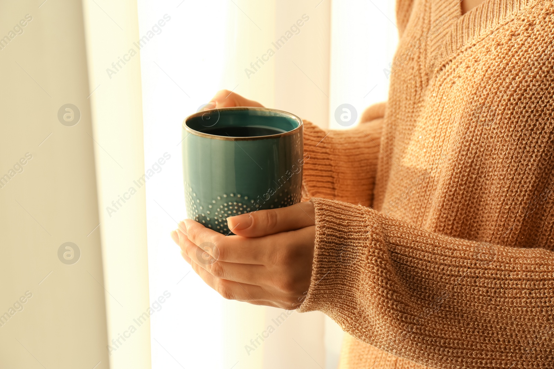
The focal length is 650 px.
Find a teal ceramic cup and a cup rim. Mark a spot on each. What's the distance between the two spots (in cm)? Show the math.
Teal ceramic cup: at (240, 163), depth ≈ 44.8 cm
Cup rim: at (242, 138), depth ≈ 44.2 cm
Offset in the image plane ≈ 1.6 cm
Depth offset = 44.8 - 44.2 = 0.6 cm
Total distance = sqrt(offset in the image plane^2 + depth offset^2) = sqrt(1.6^2 + 0.6^2) = 1.7 cm
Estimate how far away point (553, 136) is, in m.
0.511
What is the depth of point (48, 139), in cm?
53.3
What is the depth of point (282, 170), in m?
0.462
